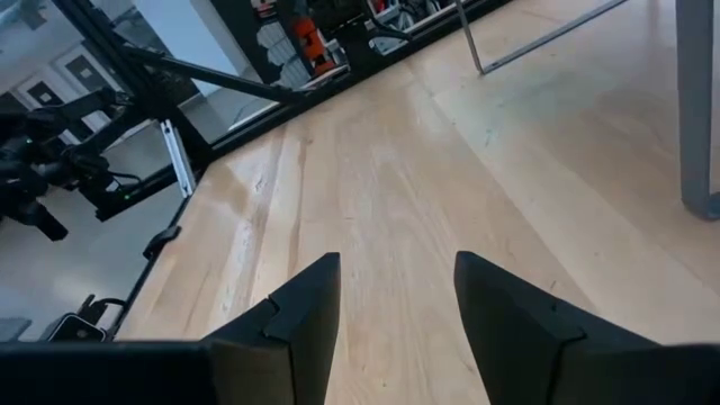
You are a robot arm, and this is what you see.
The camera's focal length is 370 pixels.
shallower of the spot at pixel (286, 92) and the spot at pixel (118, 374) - the spot at pixel (118, 374)
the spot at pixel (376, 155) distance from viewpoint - 42 centimetres
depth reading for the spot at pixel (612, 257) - 20 centimetres
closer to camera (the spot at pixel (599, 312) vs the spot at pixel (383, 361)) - the spot at pixel (599, 312)
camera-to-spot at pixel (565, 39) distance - 41 centimetres
